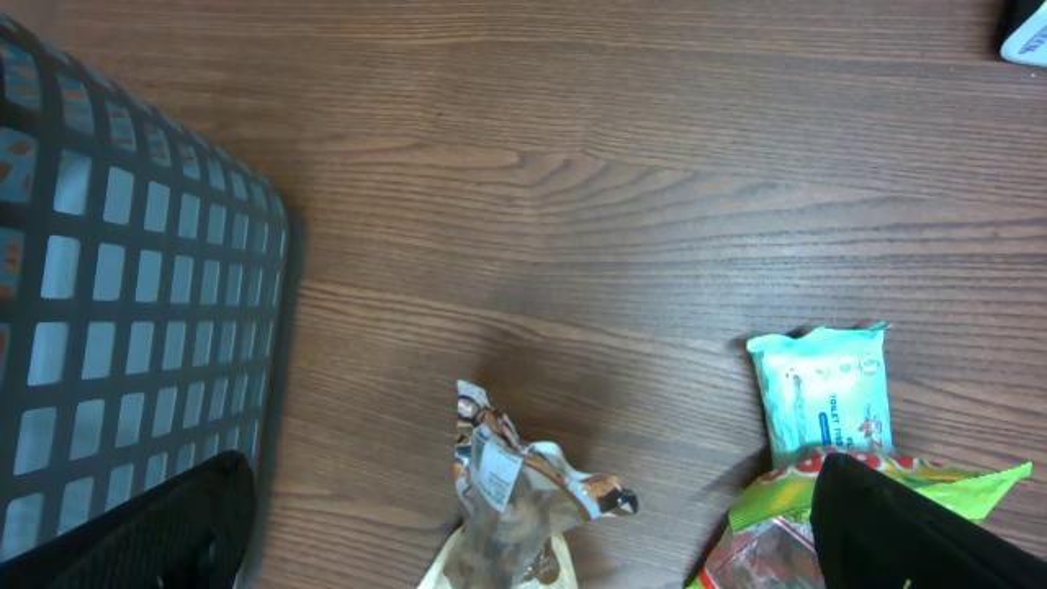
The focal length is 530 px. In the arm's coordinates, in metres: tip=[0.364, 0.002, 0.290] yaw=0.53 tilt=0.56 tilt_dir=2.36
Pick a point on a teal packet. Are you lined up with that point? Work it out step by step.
Teal packet: pixel (820, 368)
Where the gripper would land: (589, 377)
Offset right in the image ≈ 0.144 m
Offset up in the image ≈ 0.010 m
Image right, in the arm's axes = (cos(yaw), sin(yaw)) = (cos(0.53), sin(0.53)) = (0.863, 0.506)
Image up, in the arm's axes = (-sin(yaw), cos(yaw)) = (-0.506, 0.863)
Move = offset right · image right + offset up · image up = 0.144 · (0.863, 0.506) + 0.010 · (-0.506, 0.863) = (0.119, 0.081) m
Goal = tip + move = (0.364, 0.002) + (0.119, 0.081) = (0.483, 0.083) m
Length of the move = √(0.119² + 0.081²) = 0.144 m
Lined up (within 0.02 m)? 0.144 ≥ 0.02, so no
